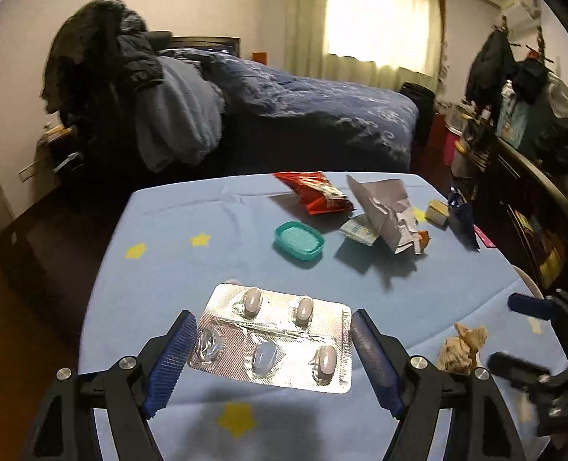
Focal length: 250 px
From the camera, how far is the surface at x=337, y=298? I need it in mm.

216 mm.

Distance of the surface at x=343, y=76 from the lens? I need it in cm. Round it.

272 cm.

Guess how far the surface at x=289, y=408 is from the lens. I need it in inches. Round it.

5 in.

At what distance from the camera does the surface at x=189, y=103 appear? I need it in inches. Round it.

22 in.

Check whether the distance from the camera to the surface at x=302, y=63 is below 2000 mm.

No.

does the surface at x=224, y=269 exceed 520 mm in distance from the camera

No.

